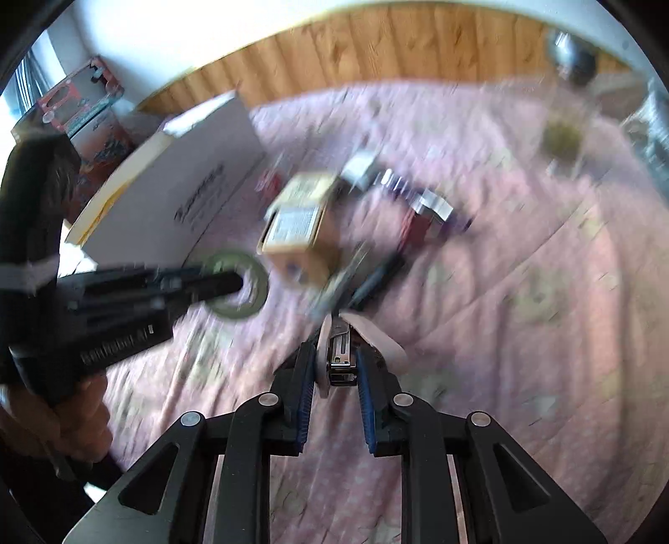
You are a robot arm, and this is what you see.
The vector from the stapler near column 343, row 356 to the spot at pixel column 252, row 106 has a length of 774 millimetres.
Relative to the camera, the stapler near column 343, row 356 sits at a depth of 116 millimetres.
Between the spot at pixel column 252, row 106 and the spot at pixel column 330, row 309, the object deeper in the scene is the spot at pixel column 252, row 106.
